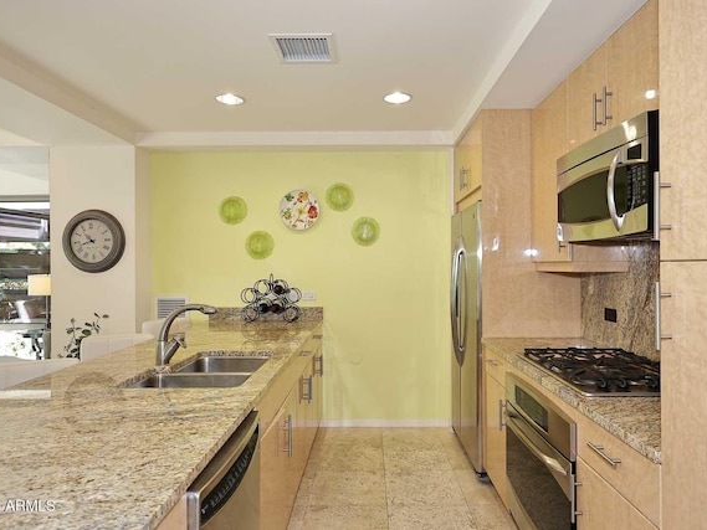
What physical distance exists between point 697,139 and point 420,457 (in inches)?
117

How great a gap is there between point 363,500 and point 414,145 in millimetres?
2607

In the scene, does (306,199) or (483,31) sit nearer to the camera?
(483,31)

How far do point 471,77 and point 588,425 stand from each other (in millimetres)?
2009

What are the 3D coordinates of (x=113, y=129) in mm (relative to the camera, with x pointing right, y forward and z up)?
(-1729, 3703, 977)

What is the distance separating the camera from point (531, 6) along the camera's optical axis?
2.04 metres

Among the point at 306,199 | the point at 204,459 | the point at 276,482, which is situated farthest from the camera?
the point at 306,199

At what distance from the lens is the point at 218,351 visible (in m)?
2.64

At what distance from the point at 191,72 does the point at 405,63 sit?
1.18 m

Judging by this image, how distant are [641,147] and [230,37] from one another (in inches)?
72.2

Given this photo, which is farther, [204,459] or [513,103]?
[513,103]

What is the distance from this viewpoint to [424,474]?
129 inches

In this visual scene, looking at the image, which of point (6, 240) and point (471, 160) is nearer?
point (471, 160)

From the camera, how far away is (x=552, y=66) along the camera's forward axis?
2413 mm

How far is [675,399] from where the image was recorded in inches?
45.0

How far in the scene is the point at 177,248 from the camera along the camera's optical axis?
14.3 ft

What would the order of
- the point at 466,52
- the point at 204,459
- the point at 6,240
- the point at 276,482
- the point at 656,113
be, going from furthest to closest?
the point at 6,240 > the point at 466,52 > the point at 276,482 > the point at 656,113 > the point at 204,459

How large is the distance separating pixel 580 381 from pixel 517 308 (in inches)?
48.8

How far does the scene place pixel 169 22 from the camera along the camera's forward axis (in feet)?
7.46

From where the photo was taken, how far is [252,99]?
3.26 meters

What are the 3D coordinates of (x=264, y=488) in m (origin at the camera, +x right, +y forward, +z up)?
(-0.33, 1.88, -0.83)

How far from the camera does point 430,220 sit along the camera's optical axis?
4278mm

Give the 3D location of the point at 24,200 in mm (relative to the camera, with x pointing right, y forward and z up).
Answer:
(-3497, 5472, 686)
